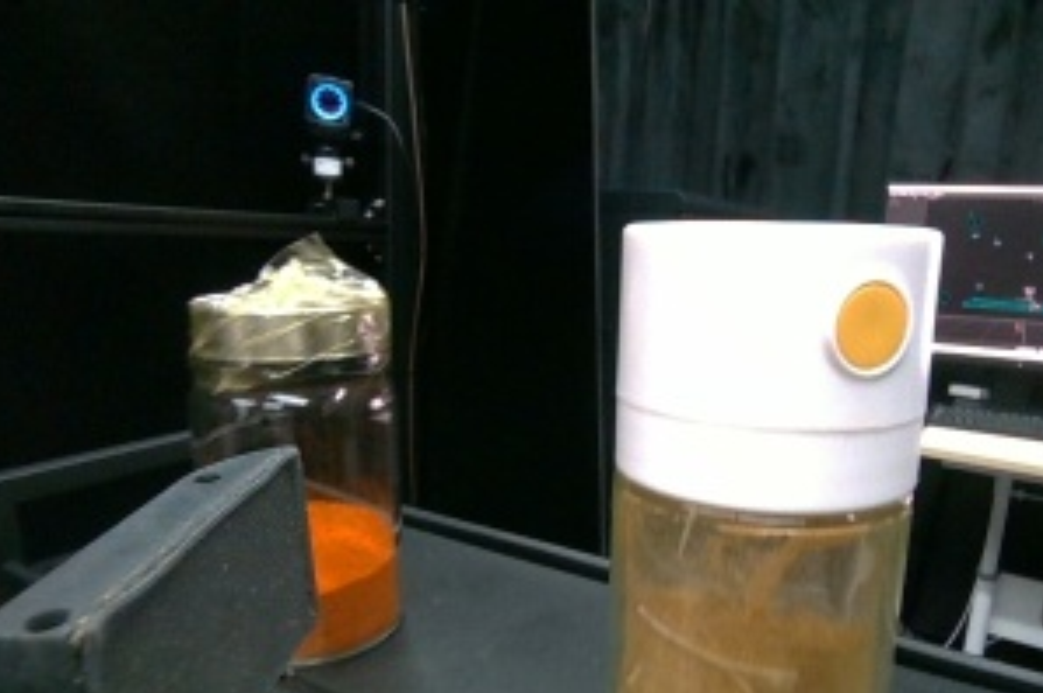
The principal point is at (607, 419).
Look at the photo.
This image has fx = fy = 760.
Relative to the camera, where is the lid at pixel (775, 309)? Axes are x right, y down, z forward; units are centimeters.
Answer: 2.6, -1.7, 12.0
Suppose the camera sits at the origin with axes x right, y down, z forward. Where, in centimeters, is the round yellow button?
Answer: 4.3, -1.6, 12.3
